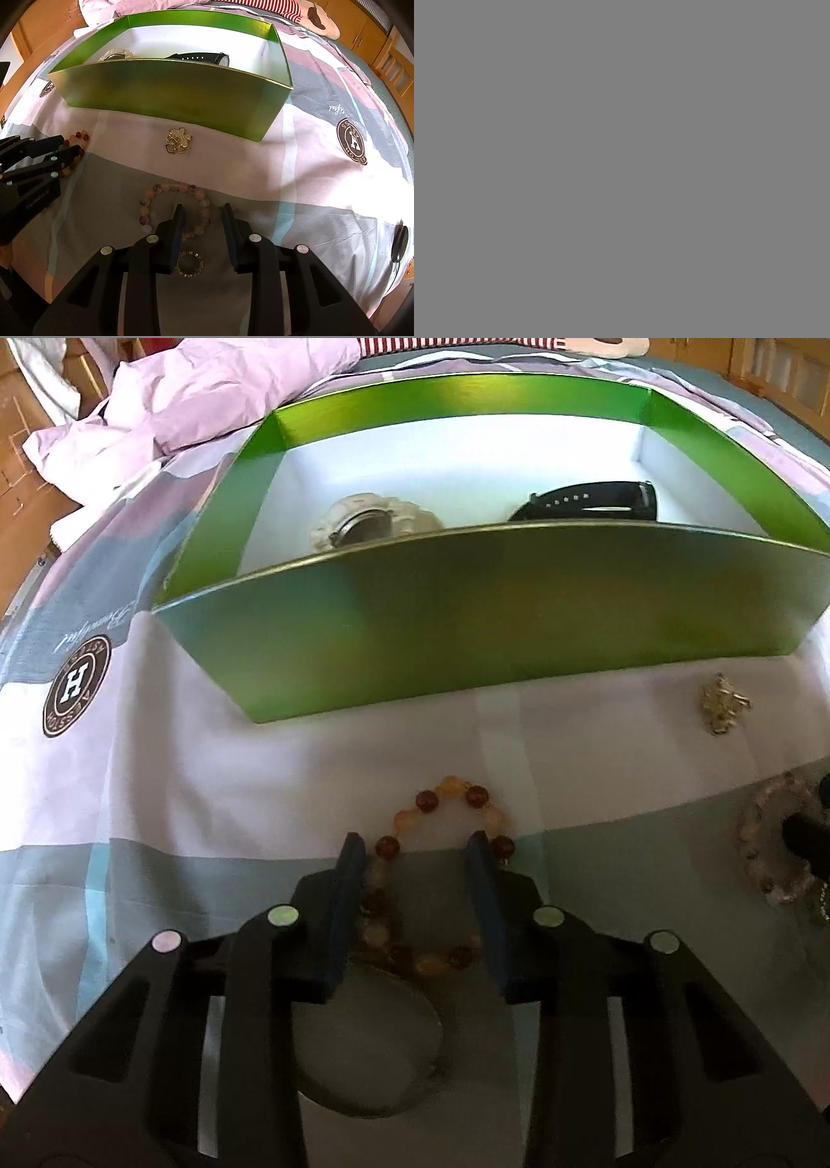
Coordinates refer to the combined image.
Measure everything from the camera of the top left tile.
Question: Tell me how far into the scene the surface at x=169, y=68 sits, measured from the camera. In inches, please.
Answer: 3.7

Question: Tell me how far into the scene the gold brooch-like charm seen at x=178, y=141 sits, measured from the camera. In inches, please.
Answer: 5.4

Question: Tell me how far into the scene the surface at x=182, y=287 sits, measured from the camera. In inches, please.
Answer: 3.9

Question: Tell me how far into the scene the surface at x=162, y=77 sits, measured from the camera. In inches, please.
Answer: 4.1

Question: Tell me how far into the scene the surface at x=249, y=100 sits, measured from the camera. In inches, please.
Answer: 4.2

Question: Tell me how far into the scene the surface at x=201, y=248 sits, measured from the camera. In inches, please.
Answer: 4.4

